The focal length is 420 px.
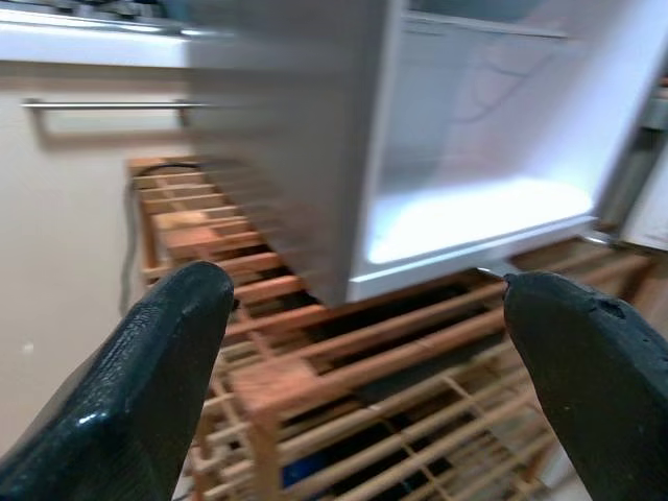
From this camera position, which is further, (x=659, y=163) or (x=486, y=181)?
(x=486, y=181)

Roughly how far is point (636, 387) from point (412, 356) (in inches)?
10.88

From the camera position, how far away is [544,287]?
0.093 metres

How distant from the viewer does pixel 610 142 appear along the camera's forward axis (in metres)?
0.484

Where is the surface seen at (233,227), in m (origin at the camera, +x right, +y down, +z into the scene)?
(-0.111, -0.021, 0.474)

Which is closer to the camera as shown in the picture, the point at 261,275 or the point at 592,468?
the point at 592,468

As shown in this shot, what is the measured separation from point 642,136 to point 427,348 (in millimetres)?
352

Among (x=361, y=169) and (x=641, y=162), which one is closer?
(x=361, y=169)

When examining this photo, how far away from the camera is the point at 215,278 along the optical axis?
0.303 ft

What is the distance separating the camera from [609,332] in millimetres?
71

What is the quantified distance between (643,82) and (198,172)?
21.93 inches

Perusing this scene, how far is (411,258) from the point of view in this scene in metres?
0.384

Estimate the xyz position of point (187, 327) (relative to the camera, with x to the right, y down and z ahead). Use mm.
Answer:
(-25, 14, 74)

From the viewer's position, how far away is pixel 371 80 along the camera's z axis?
26.7 centimetres

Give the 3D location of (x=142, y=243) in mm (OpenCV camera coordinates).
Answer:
(-302, -3, 675)

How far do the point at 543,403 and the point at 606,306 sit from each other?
1.14 inches

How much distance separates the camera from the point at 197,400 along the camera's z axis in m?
0.082

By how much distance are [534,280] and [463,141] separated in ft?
1.900

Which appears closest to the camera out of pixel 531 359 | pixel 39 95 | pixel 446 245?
pixel 531 359

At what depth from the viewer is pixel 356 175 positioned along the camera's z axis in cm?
30.1

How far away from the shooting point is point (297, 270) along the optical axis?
15.45 inches

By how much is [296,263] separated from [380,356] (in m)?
0.117

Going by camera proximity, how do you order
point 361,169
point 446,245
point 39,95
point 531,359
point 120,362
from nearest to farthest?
point 120,362
point 531,359
point 361,169
point 446,245
point 39,95
